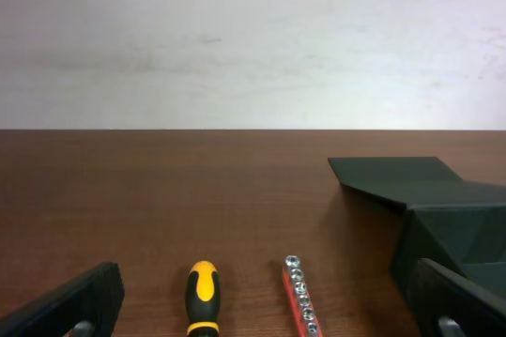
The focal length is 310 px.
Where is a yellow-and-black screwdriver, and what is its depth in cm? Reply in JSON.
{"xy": [202, 300], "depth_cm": 25.3}
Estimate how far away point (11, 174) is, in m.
0.455
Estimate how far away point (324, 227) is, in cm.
38.6
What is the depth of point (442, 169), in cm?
52.5
